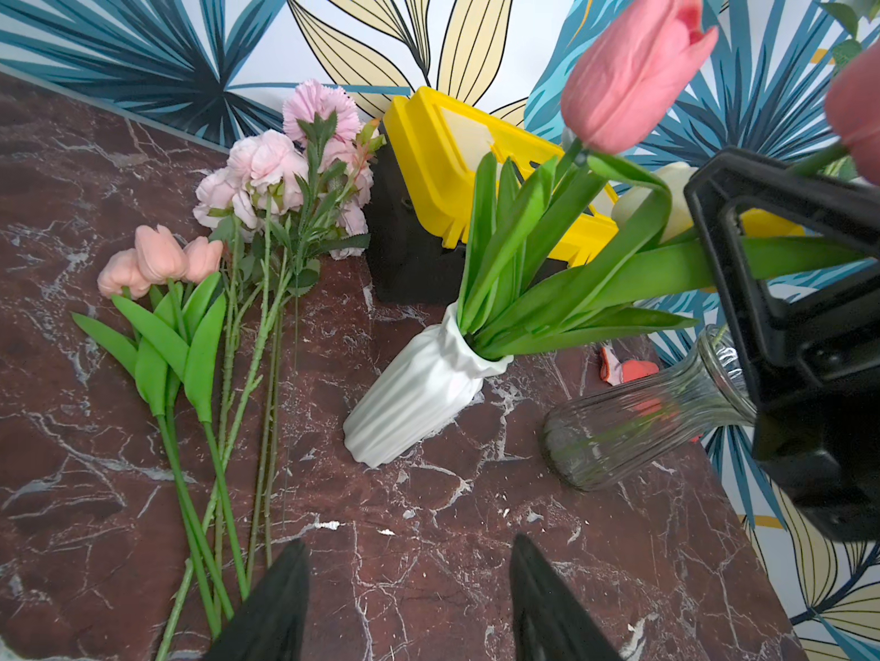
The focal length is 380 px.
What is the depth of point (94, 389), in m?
0.286
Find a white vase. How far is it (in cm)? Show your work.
Position in the image: (429, 384)
Edges: (391, 362), (447, 423)
Size in pixels = √((447 - 391)² + (423 - 362)²) = 83 px
True size ≈ 5.9 cm
Distance from the camera = focal length · true size / size in pixels = 380 · 5.9 / 83 = 27.0 cm
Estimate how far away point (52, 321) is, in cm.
29.5
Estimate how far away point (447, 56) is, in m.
0.456
